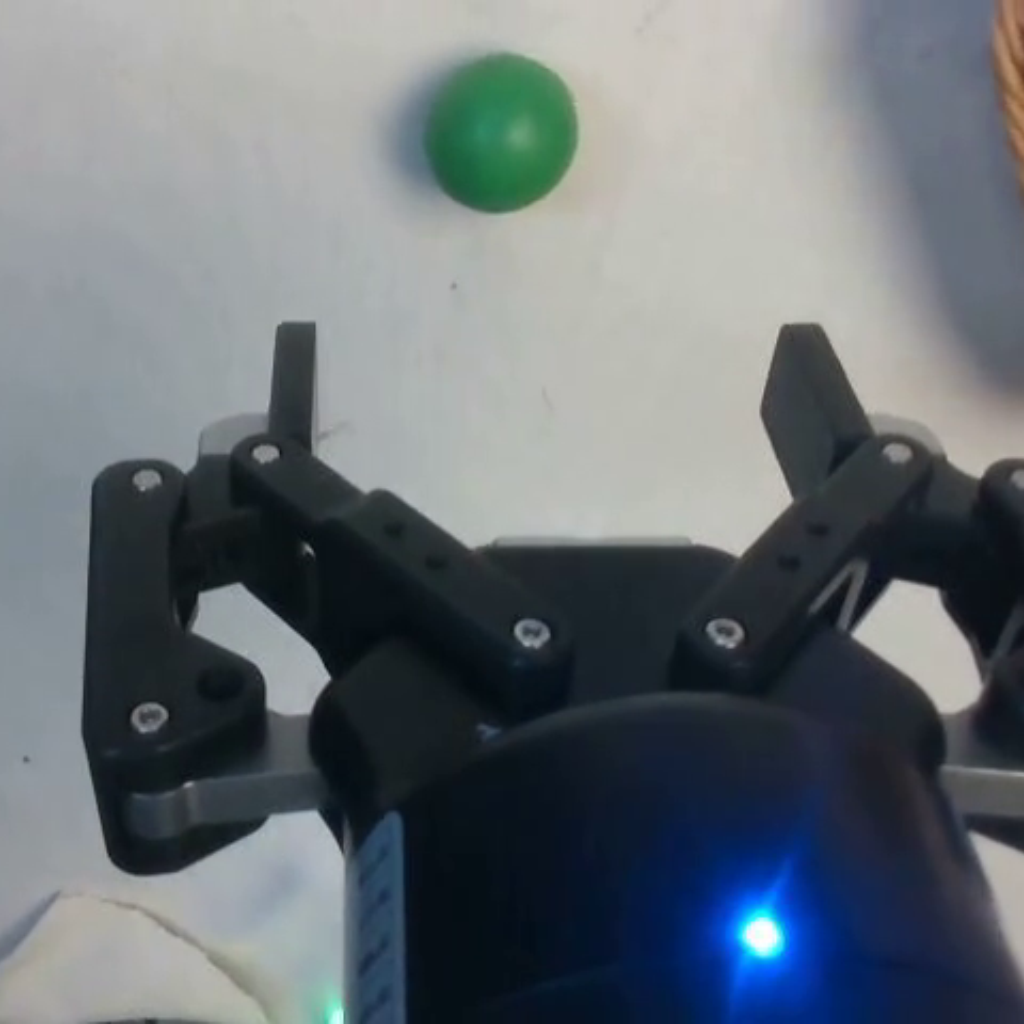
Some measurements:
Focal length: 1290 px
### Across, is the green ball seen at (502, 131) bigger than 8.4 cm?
Nope

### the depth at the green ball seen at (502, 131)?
Approximately 36.1 cm.

